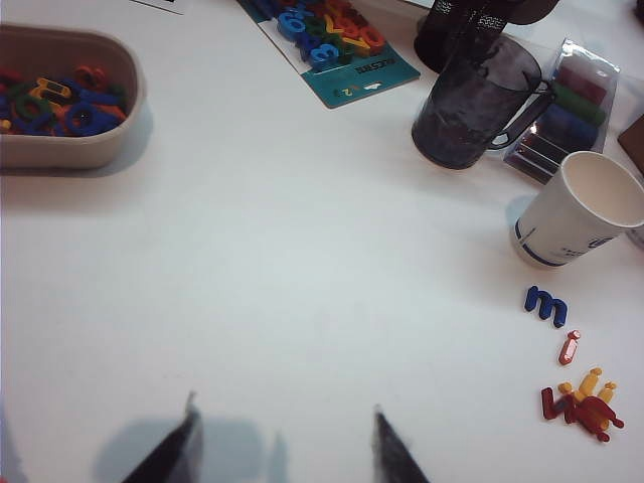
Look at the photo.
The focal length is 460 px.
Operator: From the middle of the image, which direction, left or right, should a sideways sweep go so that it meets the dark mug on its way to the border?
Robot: right
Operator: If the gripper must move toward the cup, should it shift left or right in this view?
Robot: right
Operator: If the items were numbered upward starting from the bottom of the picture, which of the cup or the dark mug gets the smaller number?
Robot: the cup
